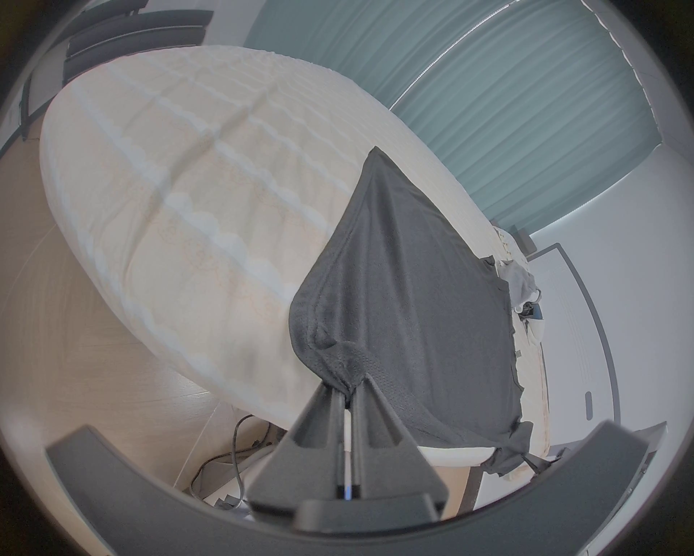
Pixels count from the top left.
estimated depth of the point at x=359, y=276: 16.6 cm
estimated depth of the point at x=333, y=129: 28.4 cm
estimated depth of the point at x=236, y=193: 13.3 cm
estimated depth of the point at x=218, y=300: 10.2 cm
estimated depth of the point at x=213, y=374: 9.5 cm
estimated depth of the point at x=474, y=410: 20.2 cm
